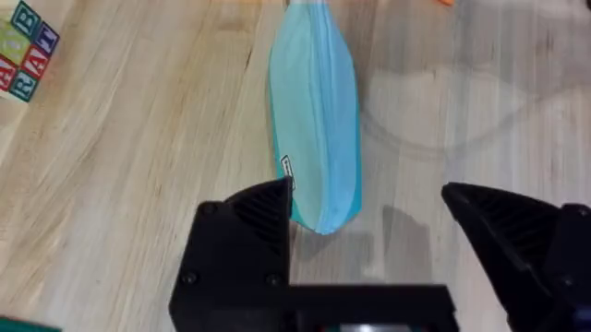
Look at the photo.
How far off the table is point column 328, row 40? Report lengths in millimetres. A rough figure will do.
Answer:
92
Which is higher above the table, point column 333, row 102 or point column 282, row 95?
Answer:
point column 333, row 102
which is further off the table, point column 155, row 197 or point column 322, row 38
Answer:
point column 322, row 38
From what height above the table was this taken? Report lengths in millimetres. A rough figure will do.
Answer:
328
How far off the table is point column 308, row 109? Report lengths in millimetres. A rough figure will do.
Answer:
81
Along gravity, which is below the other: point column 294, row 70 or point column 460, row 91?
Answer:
point column 460, row 91
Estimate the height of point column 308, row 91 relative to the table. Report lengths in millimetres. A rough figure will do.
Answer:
84
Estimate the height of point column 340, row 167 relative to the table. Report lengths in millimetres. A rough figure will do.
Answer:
84
